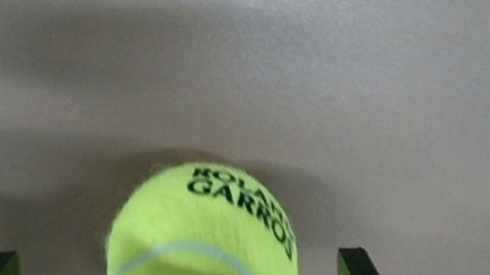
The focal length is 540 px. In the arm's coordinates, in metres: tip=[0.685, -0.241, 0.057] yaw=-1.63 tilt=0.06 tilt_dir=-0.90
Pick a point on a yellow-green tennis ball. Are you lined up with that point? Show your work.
Yellow-green tennis ball: at (203, 264)
Where the gripper would land: (180, 258)
Error right in the image ≈ 0.007 m
Error up in the image ≈ -0.002 m
Image right, in the arm's axes = (cos(yaw), sin(yaw)) = (cos(-1.63), sin(-1.63)) = (-0.059, -0.998)
Image up, in the arm's axes = (-sin(yaw), cos(yaw)) = (0.998, -0.059)
Move = error right × image right + error up × image up = 0.007 × (-0.059, -0.998) + (-0.002) × (0.998, -0.059) = (-0.002, -0.007) m
Goal = tip + move = (0.685, -0.241) + (-0.002, -0.007) = (0.683, -0.248) m
Length of the move = √((-0.002)² + (-0.007)²) = 0.007 m
Lined up (within 0.02 m)? 0.007 < 0.02, so yes
